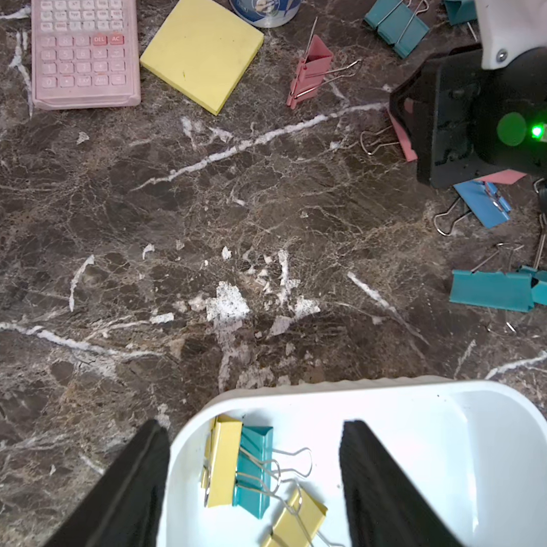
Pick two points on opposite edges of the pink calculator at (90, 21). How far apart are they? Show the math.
Real size ≈ 8.0 cm
Opposite edges: (32, 23), (135, 21)
Apparent size = √((135 − 32)² + (23 − 21)²) = 103 px
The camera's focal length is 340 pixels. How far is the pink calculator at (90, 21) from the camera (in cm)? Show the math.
Depth = focal length × real size / apparent size = 340 × 8.0 / 103 = 26.4 cm
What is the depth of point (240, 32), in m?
0.29
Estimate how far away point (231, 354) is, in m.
0.27
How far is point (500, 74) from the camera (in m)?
0.17
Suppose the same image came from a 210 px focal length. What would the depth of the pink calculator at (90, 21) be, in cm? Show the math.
Depth = focal length × real size / apparent size = 210 × 8.0 / 103 = 16.3 cm
